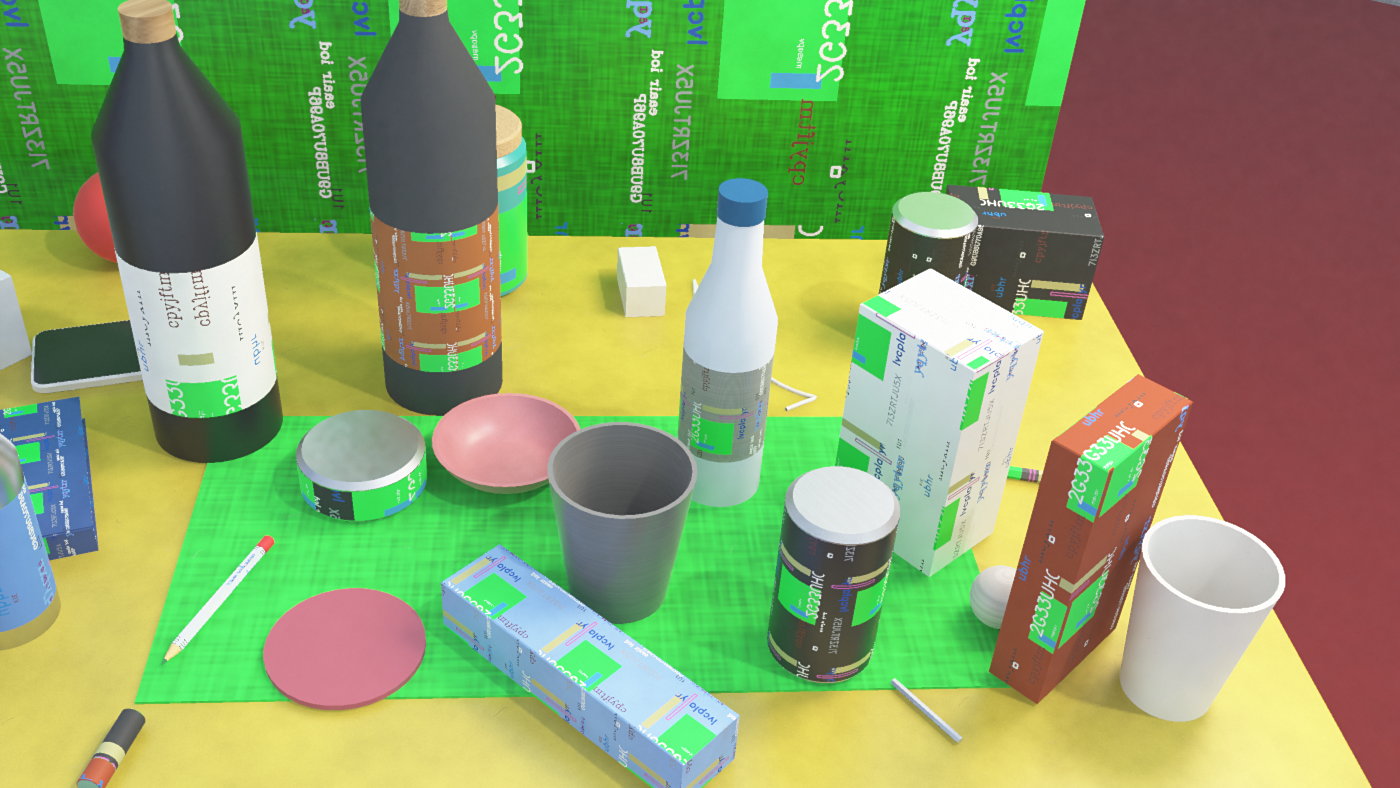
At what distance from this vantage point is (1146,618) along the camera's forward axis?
82.3cm

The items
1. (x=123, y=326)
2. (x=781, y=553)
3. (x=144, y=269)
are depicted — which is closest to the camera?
(x=781, y=553)

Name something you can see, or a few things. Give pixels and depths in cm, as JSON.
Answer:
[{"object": "box", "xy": [1087, 534], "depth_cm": 77.3}]

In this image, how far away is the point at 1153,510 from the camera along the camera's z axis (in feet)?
2.773

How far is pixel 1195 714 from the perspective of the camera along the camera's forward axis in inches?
33.57

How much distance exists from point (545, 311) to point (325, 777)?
47.7cm

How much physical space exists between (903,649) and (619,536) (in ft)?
0.651

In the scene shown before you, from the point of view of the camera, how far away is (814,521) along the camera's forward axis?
0.793m

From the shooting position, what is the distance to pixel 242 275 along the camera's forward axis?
921 millimetres

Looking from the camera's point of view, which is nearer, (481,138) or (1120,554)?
(1120,554)

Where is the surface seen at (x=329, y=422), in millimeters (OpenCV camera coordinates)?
(-254, 20, 973)

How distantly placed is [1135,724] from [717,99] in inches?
28.21

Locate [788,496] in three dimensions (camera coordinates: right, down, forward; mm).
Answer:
(51, 59, 812)

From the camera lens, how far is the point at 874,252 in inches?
50.02

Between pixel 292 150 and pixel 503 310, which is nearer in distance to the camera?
pixel 503 310

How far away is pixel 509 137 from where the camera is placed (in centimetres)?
109.6

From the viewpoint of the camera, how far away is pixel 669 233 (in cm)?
141.4

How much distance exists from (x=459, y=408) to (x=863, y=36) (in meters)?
0.552
